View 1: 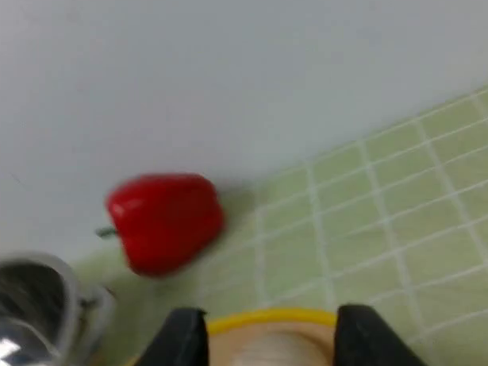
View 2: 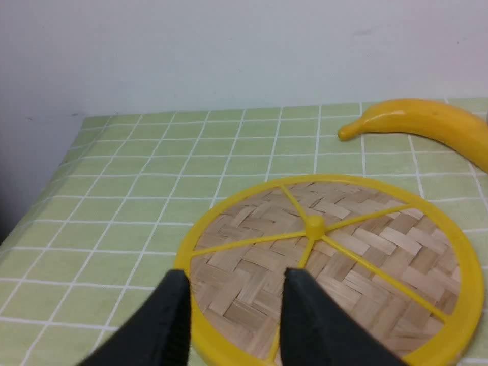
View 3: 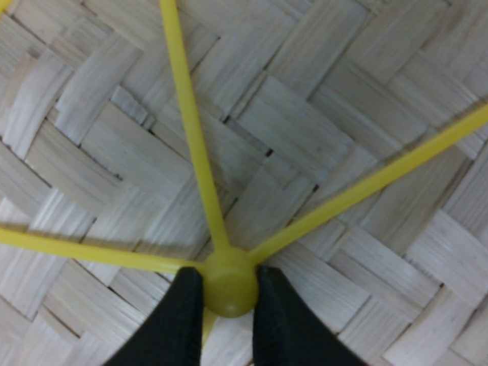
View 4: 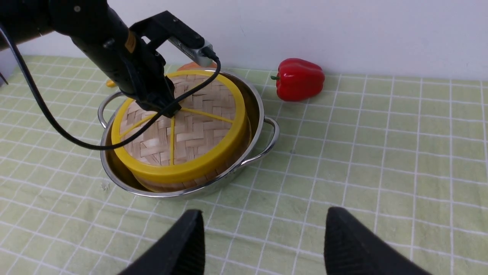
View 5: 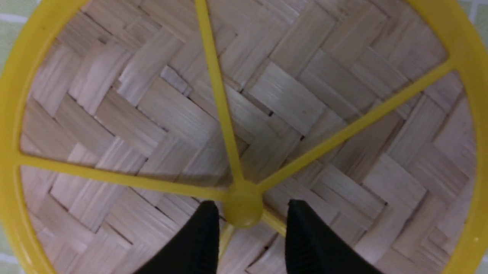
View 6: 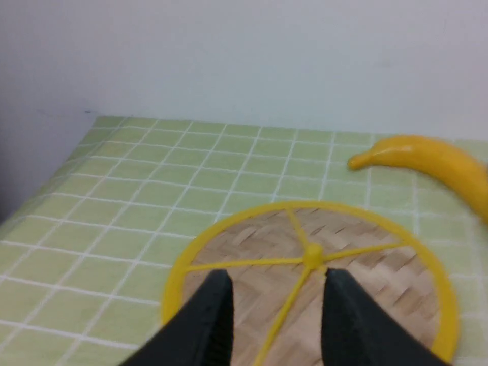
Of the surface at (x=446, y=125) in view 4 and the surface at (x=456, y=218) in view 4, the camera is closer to the surface at (x=456, y=218) in view 4.
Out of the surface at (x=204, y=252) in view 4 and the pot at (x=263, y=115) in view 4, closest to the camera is the surface at (x=204, y=252) in view 4.
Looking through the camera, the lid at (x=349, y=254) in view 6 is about 37.2 cm away.
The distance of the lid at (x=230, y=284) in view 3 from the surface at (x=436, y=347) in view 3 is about 5.6 cm.
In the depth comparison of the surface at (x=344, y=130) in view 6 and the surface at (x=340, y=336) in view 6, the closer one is the surface at (x=340, y=336) in view 6.
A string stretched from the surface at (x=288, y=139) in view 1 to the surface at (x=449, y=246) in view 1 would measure 19.9 cm.
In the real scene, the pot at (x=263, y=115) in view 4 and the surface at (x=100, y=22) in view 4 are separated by 28.1 cm, point to point.
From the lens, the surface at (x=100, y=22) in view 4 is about 33.7 cm away.
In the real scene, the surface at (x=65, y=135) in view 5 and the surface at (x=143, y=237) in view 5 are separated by 5.3 cm, point to point.
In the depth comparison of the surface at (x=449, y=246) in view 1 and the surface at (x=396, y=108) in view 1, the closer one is the surface at (x=449, y=246) in view 1.
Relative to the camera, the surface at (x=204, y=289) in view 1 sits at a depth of 56.3 cm.
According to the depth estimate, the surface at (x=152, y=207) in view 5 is 14.5 cm from the camera.
